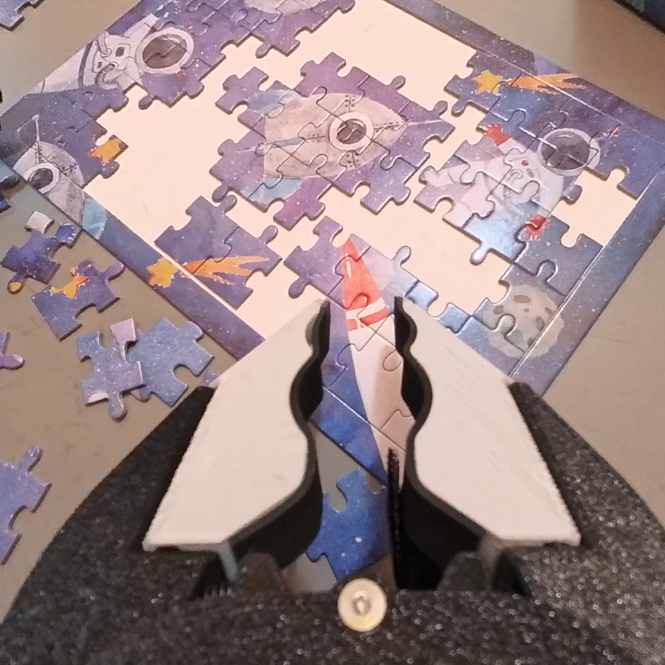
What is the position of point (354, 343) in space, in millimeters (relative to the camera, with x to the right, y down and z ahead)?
(11, 5, 174)

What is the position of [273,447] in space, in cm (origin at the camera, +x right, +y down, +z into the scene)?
(-1.1, 2.2, 7.9)

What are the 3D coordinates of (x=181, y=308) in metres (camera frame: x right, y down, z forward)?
(-0.066, -0.010, 0.190)

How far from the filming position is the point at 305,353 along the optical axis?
0.346ft

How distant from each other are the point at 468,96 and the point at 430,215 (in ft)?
0.231

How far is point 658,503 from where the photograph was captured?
13.9 cm

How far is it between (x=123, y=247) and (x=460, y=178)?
0.163 metres

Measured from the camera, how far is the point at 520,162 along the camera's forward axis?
0.190 metres

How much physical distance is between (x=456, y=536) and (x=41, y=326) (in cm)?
20.3

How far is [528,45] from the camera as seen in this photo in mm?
210

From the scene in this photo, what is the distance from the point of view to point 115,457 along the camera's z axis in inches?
6.83

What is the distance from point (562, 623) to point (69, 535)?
0.235 feet

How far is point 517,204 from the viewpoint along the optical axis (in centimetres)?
18.3

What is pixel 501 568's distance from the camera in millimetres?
60

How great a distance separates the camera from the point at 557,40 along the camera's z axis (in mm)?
209

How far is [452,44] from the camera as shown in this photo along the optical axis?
0.218 metres
